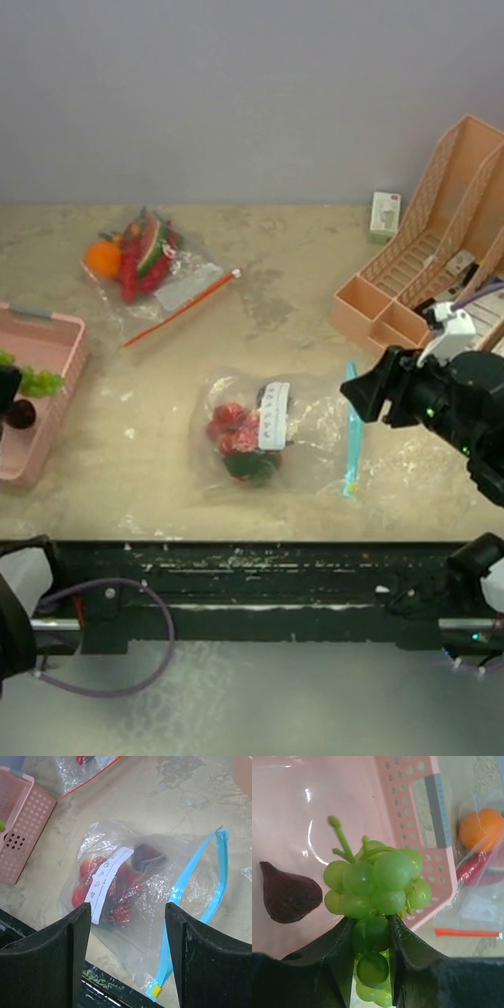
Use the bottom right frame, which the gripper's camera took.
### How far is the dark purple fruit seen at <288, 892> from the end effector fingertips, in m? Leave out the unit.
0.081

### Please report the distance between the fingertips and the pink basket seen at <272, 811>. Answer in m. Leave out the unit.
0.142

